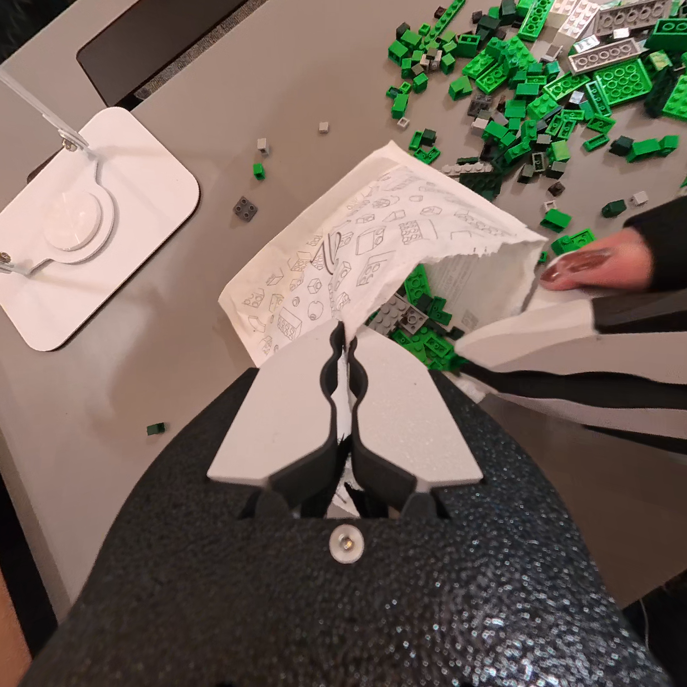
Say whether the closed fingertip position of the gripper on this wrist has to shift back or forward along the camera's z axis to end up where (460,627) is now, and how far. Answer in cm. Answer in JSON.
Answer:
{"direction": "back", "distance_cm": 10.3}

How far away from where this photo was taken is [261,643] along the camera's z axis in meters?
0.04

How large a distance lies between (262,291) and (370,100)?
0.653 feet

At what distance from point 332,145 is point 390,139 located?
0.05 metres

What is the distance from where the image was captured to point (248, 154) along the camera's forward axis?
273 mm

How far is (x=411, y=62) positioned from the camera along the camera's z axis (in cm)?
25.2

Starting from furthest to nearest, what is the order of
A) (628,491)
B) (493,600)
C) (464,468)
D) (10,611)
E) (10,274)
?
1. (10,274)
2. (10,611)
3. (628,491)
4. (464,468)
5. (493,600)

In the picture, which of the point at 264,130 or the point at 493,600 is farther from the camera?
the point at 264,130

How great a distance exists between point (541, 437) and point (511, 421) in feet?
0.07

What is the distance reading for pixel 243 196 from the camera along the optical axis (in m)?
0.26

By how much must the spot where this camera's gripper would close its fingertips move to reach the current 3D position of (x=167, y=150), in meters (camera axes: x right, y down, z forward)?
(-0.174, -0.181, 0.140)

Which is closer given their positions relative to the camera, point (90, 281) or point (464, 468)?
point (464, 468)

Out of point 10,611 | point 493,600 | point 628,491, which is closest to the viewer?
point 493,600

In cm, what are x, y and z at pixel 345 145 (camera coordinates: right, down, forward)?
(0.2, -17.8, 25.9)

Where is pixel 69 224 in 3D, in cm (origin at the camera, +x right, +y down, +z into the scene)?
(-26.6, -11.5, 27.9)

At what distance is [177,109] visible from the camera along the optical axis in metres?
0.29

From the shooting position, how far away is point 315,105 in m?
0.27

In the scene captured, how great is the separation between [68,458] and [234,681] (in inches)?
12.94

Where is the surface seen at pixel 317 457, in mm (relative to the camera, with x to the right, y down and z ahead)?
(-6, 27, 68)

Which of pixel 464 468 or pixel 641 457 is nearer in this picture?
pixel 464 468

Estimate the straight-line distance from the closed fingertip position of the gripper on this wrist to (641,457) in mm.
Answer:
223

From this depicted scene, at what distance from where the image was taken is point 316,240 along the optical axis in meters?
0.24

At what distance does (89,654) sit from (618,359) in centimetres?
14.5

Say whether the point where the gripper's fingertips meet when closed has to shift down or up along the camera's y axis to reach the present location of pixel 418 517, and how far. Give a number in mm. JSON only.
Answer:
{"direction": "down", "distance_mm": 43}

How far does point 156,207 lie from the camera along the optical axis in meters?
0.28

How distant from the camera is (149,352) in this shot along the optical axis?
26.1 cm

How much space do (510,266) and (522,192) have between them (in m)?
0.12
